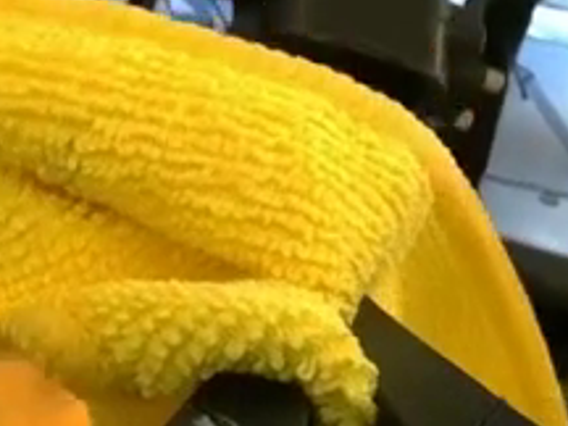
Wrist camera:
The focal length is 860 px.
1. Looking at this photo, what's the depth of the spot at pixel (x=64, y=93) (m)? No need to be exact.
Around 0.10 metres.
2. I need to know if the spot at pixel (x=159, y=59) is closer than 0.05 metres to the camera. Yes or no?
No.
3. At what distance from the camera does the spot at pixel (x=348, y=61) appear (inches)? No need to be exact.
Around 8 inches.
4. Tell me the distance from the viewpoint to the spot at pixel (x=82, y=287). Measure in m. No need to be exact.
Around 0.10 metres.
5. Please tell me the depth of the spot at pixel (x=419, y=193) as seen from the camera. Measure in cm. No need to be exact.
Around 11 centimetres.
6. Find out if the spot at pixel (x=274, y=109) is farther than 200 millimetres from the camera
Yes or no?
No.
